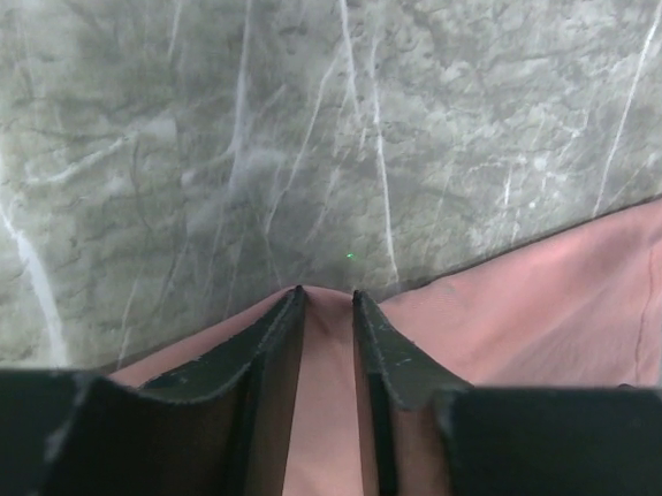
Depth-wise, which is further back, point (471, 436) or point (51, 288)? Point (51, 288) lies farther out.
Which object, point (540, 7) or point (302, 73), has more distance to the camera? Point (540, 7) is further away.
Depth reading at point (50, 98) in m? Its depth is about 0.106 m.
